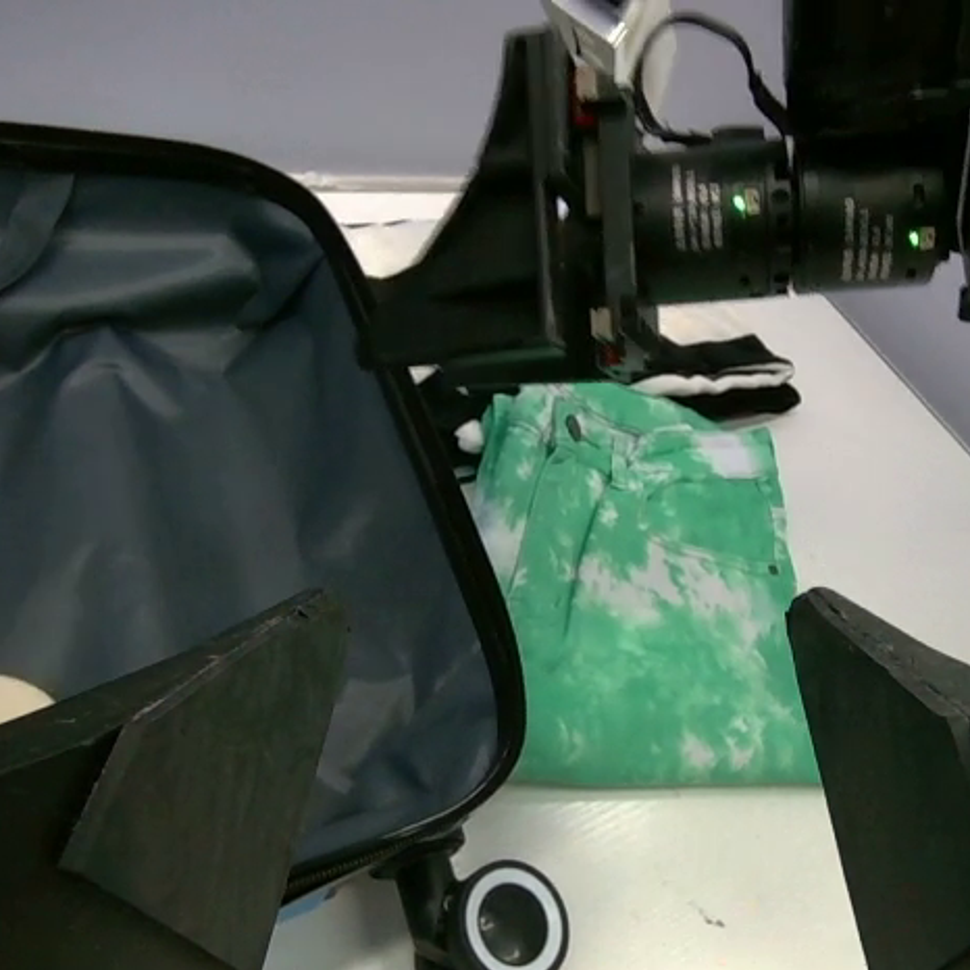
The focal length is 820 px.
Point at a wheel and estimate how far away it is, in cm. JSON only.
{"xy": [506, 925], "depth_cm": 34.7}
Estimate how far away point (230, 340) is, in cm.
52.0
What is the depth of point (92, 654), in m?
0.377
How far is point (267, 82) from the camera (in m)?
0.630
